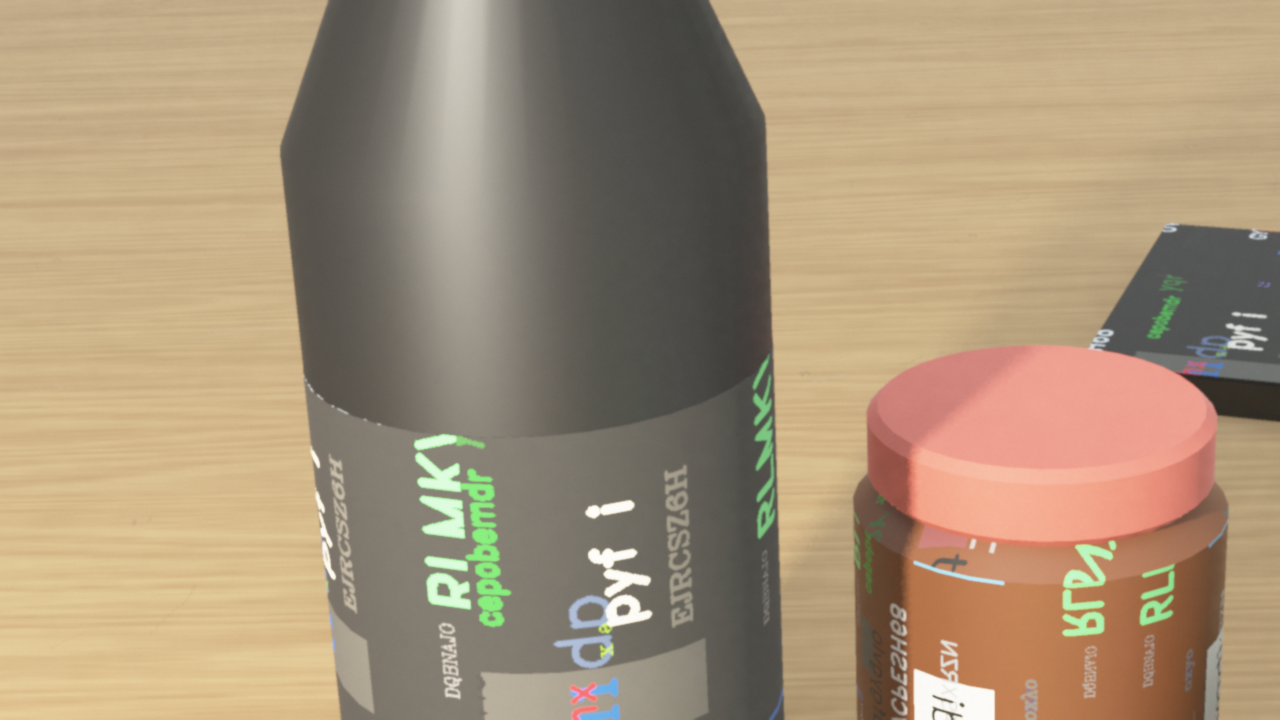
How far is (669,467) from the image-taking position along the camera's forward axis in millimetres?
345

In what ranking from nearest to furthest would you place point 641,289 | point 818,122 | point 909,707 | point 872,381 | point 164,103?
point 641,289
point 909,707
point 872,381
point 818,122
point 164,103

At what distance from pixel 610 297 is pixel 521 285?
1.3 cm

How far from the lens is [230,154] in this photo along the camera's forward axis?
41.34 inches

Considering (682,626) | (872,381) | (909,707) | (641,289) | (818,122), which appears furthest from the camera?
(818,122)

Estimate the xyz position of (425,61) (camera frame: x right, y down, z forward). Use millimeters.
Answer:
(-31, -43, 327)

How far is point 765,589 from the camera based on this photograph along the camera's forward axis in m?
0.372

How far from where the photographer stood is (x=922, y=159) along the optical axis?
0.988 meters

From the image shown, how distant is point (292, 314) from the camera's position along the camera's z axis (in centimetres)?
84.2

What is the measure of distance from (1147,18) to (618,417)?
36.75 inches

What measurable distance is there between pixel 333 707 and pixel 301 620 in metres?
0.050

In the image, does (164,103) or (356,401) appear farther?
(164,103)

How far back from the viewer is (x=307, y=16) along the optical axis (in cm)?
131.7

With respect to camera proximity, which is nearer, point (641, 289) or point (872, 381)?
point (641, 289)

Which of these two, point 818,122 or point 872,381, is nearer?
point 872,381

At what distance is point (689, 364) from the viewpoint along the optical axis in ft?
1.124

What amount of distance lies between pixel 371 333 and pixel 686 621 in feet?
0.219

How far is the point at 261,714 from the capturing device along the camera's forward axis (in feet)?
1.861

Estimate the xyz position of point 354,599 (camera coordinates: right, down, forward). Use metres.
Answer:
(-0.045, 0.038, 0.364)

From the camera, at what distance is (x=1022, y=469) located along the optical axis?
15.85 inches

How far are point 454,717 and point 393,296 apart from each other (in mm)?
69

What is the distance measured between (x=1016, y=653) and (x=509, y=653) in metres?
0.106

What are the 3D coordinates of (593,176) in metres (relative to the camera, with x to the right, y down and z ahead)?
(-0.007, -0.026, 0.326)
